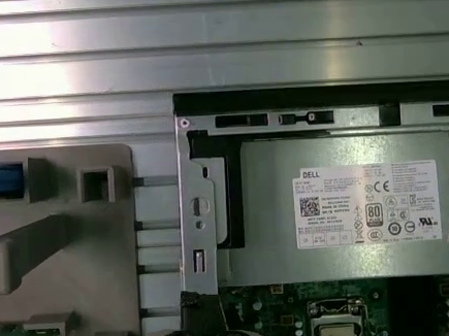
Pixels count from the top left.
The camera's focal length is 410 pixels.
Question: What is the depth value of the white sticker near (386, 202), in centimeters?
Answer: 21.4

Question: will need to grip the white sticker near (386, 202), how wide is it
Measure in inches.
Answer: 1.6

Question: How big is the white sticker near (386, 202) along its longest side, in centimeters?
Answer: 7.7

